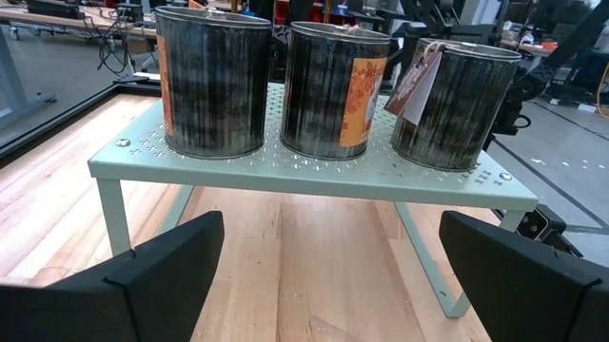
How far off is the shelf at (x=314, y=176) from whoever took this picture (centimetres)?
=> I'd estimate 22.1 centimetres.
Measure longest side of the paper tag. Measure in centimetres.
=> Around 6.5 centimetres, longest side.
